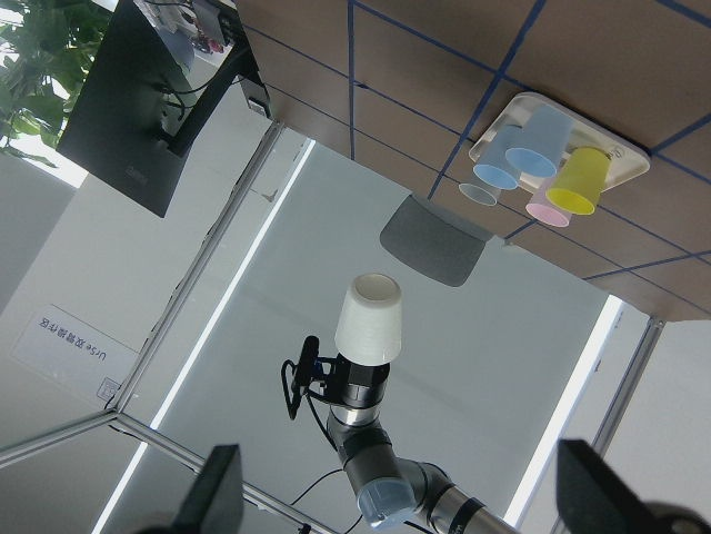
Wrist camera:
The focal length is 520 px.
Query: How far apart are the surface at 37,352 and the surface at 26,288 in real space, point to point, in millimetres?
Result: Looks like 314 millimetres.
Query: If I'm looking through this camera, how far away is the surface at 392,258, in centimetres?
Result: Depth: 255.1 centimetres.
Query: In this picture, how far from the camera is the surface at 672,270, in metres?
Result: Roughly 1.048 metres from the viewpoint.
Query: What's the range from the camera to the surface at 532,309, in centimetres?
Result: Somewhere near 250.5 centimetres.
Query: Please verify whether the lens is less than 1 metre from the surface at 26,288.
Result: No.
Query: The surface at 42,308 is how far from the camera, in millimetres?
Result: 2481 millimetres, roughly.
